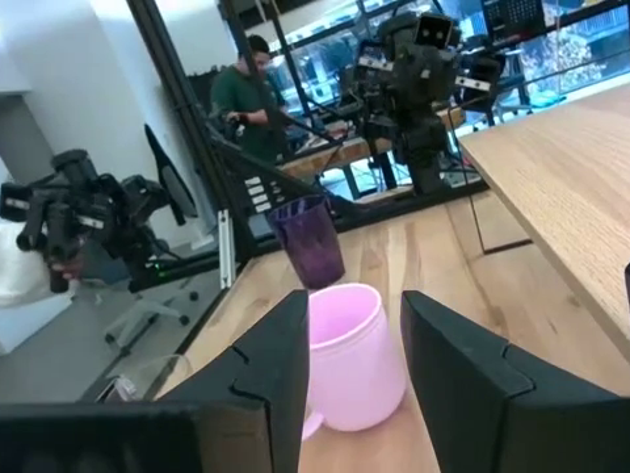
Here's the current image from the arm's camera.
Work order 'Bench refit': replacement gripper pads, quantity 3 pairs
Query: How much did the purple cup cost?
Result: Can't tell from the photo.
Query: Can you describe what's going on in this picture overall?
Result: A black gripper reaches toward a pink mug on a light wooden surface, with a dark purple cup standing just behind it. In the background there are black robot arms, a metal frame and large windows. A person in a green top stands near a workbench.
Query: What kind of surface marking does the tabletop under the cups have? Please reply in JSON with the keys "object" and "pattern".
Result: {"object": "tabletop", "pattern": "wood grain"}
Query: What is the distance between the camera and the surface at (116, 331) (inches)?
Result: 120.4 inches.
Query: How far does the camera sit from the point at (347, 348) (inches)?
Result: 11.7 inches.
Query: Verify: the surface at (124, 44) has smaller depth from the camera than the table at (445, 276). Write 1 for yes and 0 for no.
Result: 0
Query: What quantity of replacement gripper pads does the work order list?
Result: The work order lists 3 pairs of replacement gripper pads.
